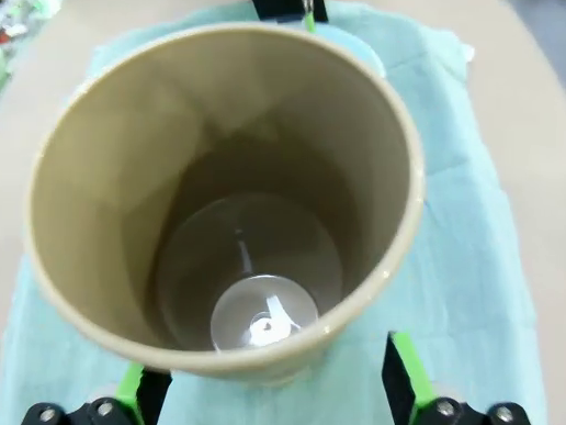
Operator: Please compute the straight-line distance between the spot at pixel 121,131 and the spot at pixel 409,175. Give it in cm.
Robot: roughly 8.1cm
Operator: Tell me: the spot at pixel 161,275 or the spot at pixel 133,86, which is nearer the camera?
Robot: the spot at pixel 133,86
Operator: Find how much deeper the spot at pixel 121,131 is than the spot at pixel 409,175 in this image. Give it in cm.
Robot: roughly 3.3cm
